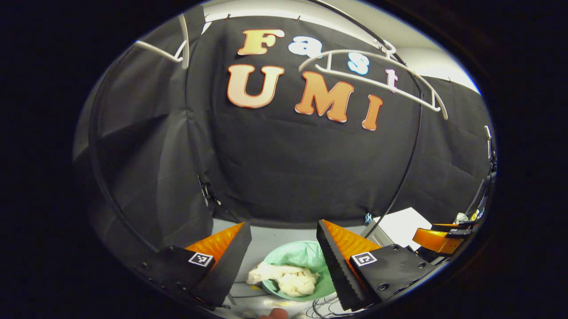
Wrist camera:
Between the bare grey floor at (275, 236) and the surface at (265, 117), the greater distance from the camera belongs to the bare grey floor at (275, 236).
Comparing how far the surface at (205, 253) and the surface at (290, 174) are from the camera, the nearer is the surface at (205, 253).
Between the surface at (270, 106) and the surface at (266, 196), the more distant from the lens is the surface at (266, 196).
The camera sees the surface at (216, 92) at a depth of 72.9 cm.
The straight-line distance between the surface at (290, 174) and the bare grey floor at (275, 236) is 58.1 cm.
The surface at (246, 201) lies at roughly 102.6 cm from the camera.
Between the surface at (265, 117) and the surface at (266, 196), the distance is 61.8 cm.
